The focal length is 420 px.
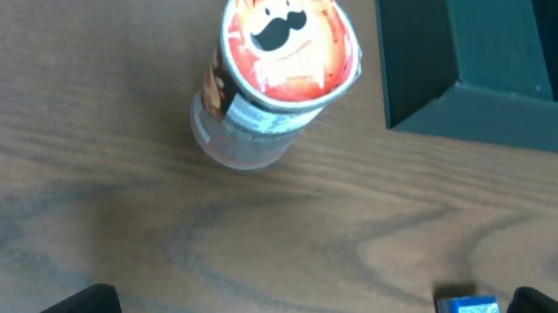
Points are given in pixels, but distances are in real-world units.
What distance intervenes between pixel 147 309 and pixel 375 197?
16.5cm

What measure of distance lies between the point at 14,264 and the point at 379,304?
0.213 metres

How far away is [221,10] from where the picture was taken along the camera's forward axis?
305 mm

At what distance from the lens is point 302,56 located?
20.6cm

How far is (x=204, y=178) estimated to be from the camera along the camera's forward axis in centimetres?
26.4

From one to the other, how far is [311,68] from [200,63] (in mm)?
110

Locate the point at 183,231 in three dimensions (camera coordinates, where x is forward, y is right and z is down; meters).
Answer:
(0.251, -0.056, 0.044)

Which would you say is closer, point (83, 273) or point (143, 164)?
point (83, 273)

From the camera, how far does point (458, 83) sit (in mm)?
252

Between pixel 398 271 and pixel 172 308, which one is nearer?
pixel 172 308

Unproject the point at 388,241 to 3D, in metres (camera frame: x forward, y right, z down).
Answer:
(0.291, 0.078, 0.060)

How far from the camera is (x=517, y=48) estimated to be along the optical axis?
0.398 meters

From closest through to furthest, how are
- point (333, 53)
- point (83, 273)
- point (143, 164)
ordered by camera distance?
point (333, 53)
point (83, 273)
point (143, 164)

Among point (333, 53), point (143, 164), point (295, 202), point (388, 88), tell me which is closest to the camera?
point (333, 53)

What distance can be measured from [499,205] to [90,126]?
308mm

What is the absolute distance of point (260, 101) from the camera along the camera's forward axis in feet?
0.604

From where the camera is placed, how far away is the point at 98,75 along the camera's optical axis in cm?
26.3

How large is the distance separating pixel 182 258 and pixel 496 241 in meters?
0.242

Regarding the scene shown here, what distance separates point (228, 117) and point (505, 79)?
295mm

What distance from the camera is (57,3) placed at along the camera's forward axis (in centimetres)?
26.9

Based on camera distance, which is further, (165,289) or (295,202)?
(295,202)

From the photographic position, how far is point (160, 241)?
0.805ft

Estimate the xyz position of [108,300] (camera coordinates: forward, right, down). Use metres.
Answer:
(0.095, -0.038, 0.032)
